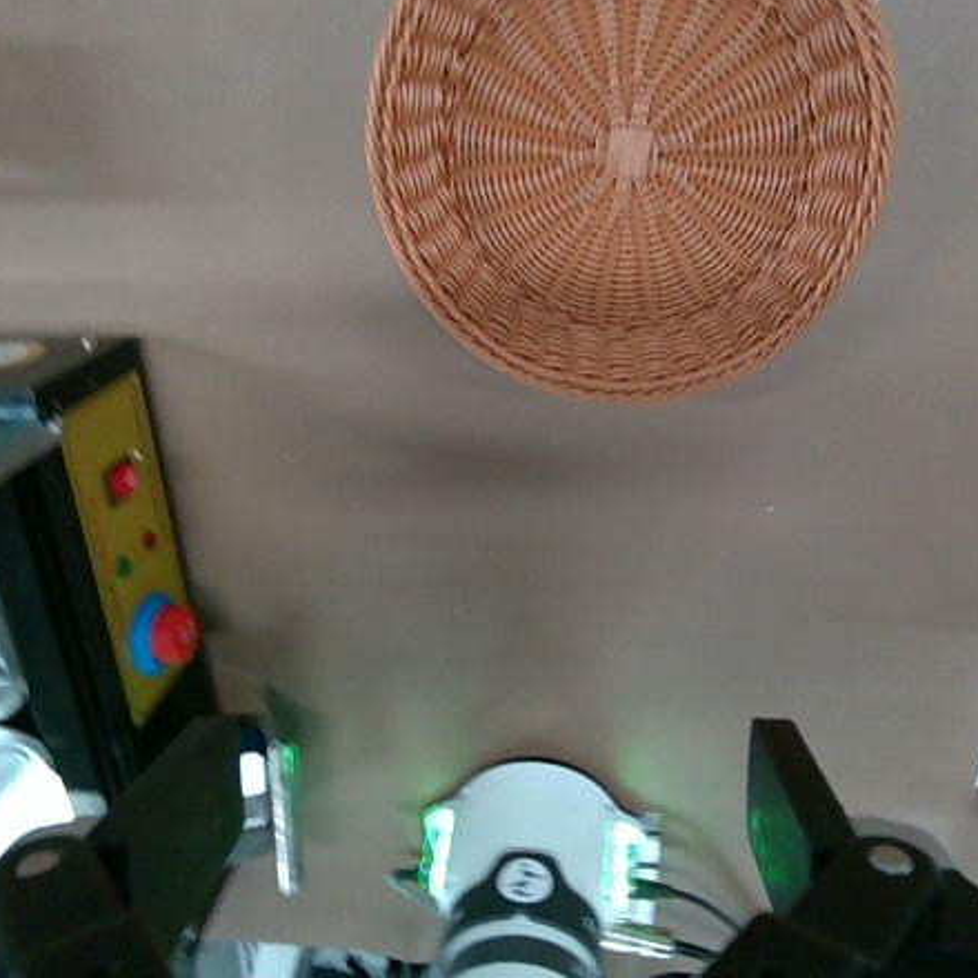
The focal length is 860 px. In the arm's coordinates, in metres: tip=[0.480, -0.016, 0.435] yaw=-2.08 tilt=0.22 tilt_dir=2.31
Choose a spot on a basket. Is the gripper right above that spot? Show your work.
Basket: at (632, 112)
Spot straight below the gripper: (588, 297)
Offset right in the image ≈ 0.026 m
Offset up in the image ≈ 0.111 m
Image right, in the arm's axes = (cos(yaw), sin(yaw)) = (cos(-2.08), sin(-2.08)) = (-0.487, -0.873)
Image up, in the arm's axes = (-sin(yaw), cos(yaw)) = (0.873, -0.487)
Move = offset right · image right + offset up · image up = 0.026 · (-0.487, -0.873) + 0.111 · (0.873, -0.487) = (0.084, -0.077) m
Goal = tip + move = (0.480, -0.016) + (0.084, -0.077) = (0.564, -0.093) m
Length of the move = √(0.084² + (-0.077)²) = 0.114 m
Lined up (within 0.02 m)? 0.114 ≥ 0.02, so no
